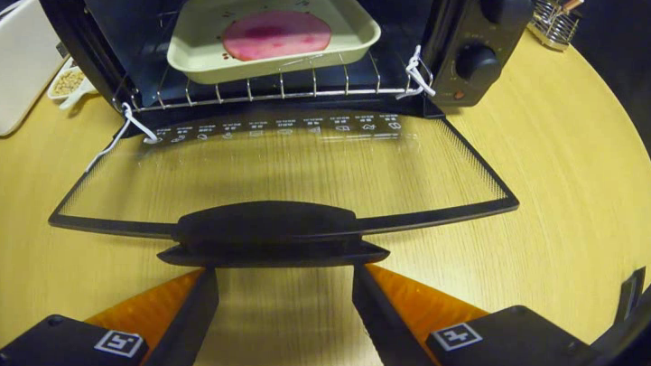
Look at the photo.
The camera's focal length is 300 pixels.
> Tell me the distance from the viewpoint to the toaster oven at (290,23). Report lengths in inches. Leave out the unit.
7.2
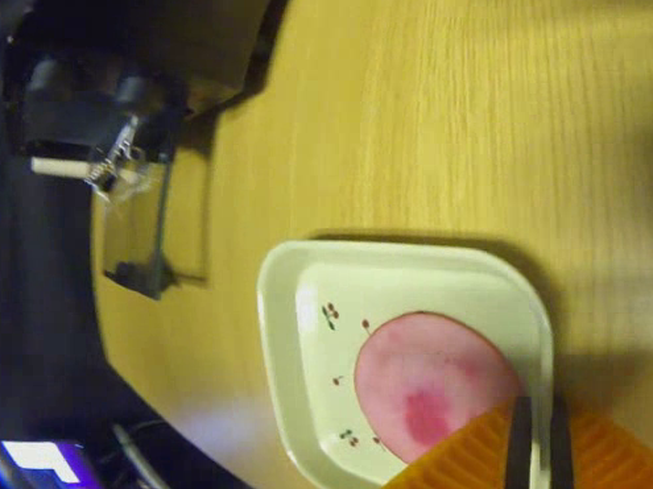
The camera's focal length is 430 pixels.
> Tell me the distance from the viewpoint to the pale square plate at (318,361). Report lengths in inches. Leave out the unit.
8.2
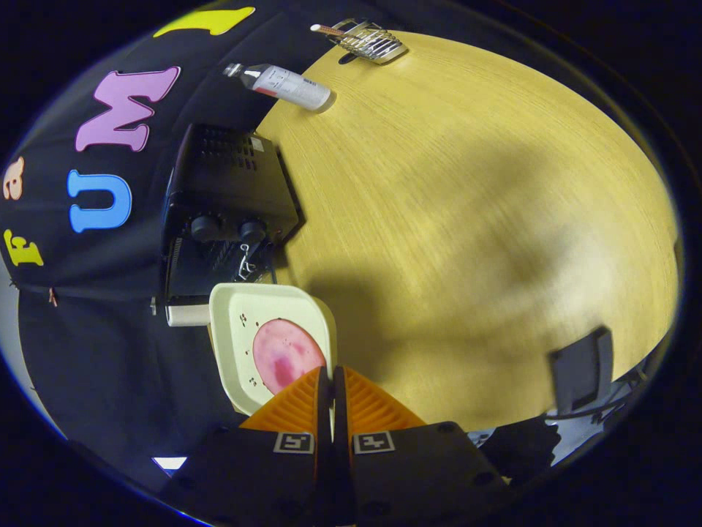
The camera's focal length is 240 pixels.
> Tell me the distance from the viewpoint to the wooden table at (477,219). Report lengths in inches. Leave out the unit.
7.2
